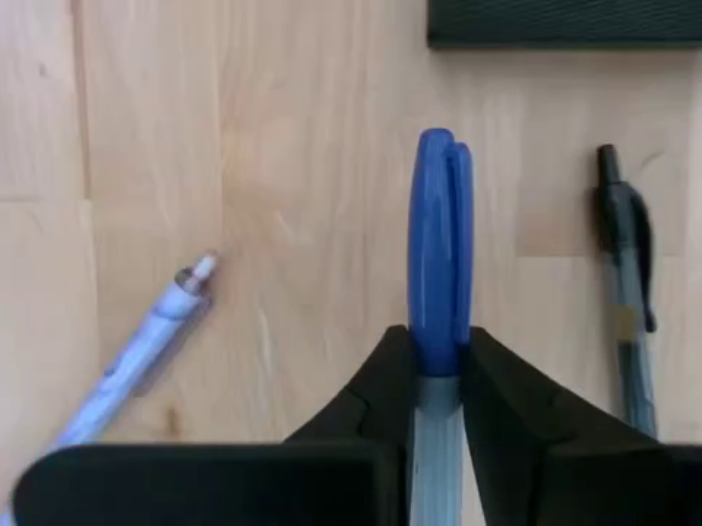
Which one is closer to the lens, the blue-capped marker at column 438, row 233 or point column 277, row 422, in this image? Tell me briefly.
Going with the blue-capped marker at column 438, row 233.
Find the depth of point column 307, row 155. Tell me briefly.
About 152 millimetres.
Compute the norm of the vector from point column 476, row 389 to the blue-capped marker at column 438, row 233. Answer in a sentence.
They're about 32 millimetres apart.
